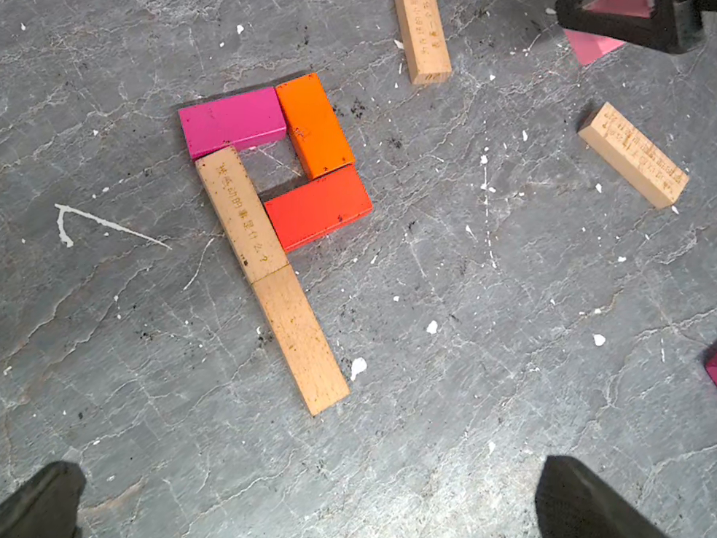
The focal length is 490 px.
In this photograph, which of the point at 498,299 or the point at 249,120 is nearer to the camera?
the point at 249,120

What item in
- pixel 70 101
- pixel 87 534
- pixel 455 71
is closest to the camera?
pixel 87 534

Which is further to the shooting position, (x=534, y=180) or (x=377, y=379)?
(x=534, y=180)

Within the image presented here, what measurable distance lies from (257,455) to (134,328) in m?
0.094

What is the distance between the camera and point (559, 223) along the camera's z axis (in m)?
0.342

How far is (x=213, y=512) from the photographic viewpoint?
26.4cm

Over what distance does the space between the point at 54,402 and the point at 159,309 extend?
0.068 m

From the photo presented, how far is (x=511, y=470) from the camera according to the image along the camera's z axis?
0.308 m

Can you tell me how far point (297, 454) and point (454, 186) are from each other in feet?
0.601

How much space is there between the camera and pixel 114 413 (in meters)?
0.258

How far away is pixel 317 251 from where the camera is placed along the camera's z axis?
299mm

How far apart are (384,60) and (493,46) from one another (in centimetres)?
8.5

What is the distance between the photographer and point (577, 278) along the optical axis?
33.9 cm

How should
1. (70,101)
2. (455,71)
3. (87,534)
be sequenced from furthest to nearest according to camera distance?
(455,71) → (70,101) → (87,534)

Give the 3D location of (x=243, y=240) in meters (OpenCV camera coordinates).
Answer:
(-0.067, -0.016, 0.274)

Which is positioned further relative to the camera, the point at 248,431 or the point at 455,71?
the point at 455,71

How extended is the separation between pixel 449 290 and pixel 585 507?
0.229m

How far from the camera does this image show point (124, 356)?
0.263m

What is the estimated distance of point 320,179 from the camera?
291 millimetres

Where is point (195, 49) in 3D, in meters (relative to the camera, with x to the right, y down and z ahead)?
(-0.106, -0.134, 0.297)

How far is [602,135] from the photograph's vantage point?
1.136 ft

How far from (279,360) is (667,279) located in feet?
0.876

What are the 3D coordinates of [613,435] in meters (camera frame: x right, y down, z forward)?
(0.154, 0.094, 0.328)
